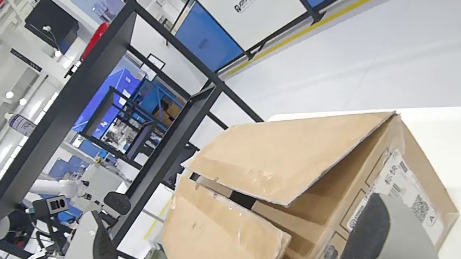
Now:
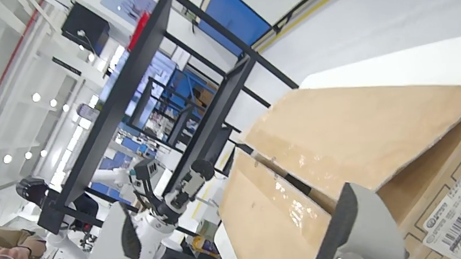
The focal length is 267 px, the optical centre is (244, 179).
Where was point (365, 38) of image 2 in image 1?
[332, 76]
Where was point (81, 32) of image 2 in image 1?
[47, 28]
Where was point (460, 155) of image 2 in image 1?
moved
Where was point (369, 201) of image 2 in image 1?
moved
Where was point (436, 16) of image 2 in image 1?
[398, 65]
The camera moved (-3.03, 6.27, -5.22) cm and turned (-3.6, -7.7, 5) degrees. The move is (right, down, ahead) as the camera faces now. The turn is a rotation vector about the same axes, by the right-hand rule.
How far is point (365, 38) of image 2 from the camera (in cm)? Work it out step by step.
Same point in image 1: (332, 76)
Lens distortion: too large to triangulate
Depth by eye ≈ 183.9 cm
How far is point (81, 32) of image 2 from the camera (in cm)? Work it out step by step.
Same point in image 1: (47, 28)
Lens distortion: too large to triangulate
Depth by eye ≈ 341.2 cm
